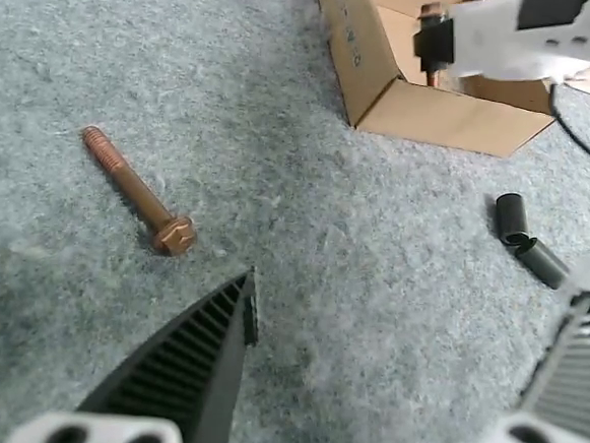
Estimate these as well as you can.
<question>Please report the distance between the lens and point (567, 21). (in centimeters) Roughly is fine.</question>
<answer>Roughly 20 centimeters.</answer>
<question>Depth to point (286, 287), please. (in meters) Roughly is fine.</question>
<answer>Roughly 0.23 meters.</answer>
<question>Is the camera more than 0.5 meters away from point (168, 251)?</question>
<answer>No.</answer>
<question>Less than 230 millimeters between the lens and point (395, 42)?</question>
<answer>No.</answer>
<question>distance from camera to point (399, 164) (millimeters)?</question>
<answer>Roughly 311 millimeters.</answer>
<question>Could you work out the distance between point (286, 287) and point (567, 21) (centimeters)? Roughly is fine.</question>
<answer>Roughly 17 centimeters.</answer>
